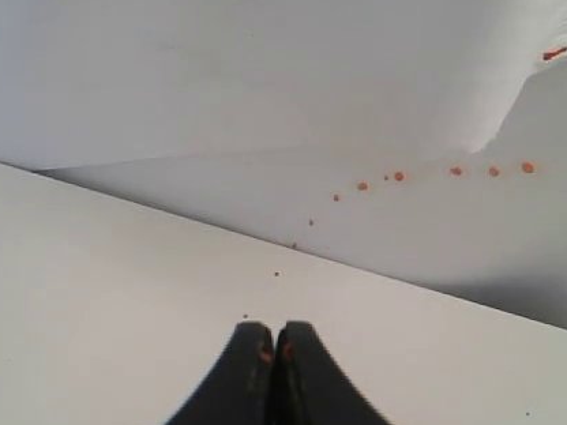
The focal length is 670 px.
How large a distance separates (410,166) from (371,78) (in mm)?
75

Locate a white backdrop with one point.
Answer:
(239, 41)

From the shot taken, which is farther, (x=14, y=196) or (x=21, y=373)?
(x=14, y=196)

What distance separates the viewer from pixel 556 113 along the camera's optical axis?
415 millimetres

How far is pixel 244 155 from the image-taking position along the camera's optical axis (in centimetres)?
51.8

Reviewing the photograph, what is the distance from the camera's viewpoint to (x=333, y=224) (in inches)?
20.86

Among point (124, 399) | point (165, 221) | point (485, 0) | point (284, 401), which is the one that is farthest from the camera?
point (165, 221)

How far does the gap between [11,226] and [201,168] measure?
0.542 ft

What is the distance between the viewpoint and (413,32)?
1.260 feet

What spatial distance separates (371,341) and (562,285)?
144 mm

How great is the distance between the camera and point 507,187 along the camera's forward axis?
45.8 centimetres

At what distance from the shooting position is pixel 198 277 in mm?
522

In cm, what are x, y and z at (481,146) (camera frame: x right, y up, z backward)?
(10.2, 3.4, -34.9)

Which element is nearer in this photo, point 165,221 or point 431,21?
point 431,21

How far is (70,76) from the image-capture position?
534mm

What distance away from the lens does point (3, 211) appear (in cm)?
56.5

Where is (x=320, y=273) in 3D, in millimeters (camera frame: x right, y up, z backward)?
(30, -49, -538)

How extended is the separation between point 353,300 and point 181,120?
0.19 meters
